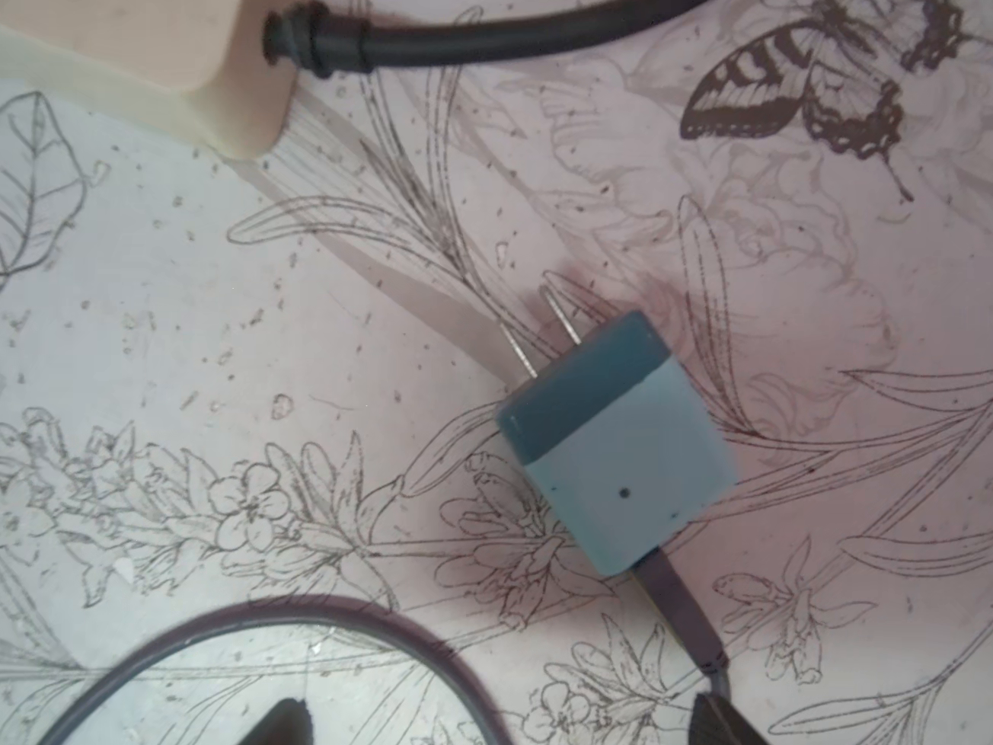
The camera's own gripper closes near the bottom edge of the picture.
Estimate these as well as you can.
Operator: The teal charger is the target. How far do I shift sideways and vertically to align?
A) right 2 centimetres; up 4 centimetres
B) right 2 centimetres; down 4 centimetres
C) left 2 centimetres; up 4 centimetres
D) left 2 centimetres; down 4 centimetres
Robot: A
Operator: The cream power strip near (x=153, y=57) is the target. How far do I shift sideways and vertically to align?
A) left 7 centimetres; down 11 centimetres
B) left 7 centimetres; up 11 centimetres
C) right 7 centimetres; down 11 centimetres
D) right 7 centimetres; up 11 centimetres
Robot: B
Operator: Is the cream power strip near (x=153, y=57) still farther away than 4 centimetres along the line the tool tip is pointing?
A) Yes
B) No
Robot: A
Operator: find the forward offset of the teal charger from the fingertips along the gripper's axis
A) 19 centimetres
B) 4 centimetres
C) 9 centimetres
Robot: B
